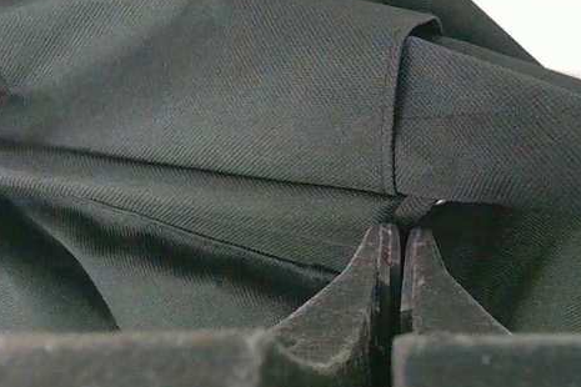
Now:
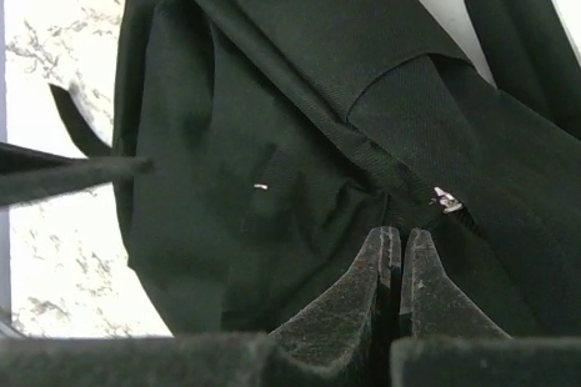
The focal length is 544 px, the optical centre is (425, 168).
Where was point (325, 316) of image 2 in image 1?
on the gripper
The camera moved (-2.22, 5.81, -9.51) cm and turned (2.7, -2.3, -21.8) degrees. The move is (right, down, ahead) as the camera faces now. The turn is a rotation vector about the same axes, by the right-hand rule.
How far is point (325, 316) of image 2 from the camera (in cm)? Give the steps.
In image 1: it moves with the camera, so can't triangulate
Depth ≈ 8.6 cm
